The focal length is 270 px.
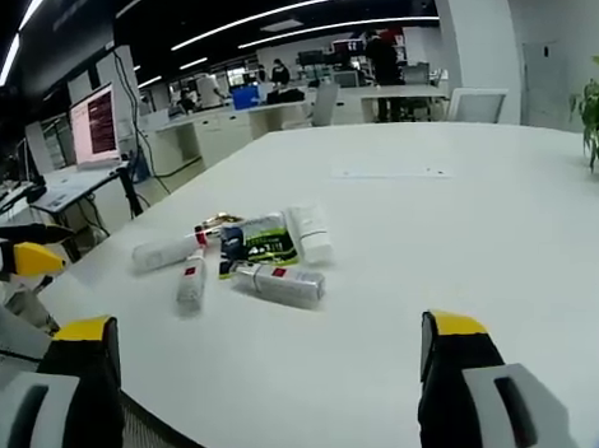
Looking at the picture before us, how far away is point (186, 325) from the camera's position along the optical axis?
30.0 cm

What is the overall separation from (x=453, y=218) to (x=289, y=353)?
33.4 cm

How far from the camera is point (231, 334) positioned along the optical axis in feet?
0.930

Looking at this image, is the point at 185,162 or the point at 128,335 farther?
the point at 185,162

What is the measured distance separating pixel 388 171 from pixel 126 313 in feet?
1.978

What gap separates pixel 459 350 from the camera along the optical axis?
7.2cm

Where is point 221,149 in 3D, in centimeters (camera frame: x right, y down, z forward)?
(-89.9, -85.9, 293.4)

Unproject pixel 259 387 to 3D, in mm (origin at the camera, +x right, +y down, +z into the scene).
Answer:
(-33, 157, 221)

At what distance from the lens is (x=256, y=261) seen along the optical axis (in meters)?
0.393

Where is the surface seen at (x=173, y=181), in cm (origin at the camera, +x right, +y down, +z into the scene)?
(-167.1, -55.6, 329.2)

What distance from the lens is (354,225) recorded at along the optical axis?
0.441 metres

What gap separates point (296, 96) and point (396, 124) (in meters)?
1.819

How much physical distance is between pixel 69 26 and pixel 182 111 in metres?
4.166

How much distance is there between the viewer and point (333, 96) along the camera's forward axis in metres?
2.032

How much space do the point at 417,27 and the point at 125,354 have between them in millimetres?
7035

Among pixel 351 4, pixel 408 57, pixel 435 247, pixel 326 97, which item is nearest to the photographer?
pixel 435 247

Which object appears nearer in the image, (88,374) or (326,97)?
(88,374)

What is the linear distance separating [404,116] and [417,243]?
141.07 inches

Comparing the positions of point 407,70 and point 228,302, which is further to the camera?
point 407,70

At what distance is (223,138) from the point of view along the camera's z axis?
2.838m

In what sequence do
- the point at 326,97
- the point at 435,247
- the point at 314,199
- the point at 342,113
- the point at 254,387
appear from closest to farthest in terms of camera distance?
the point at 254,387, the point at 435,247, the point at 314,199, the point at 326,97, the point at 342,113

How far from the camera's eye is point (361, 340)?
25.4cm

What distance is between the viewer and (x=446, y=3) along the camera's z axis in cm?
169.7
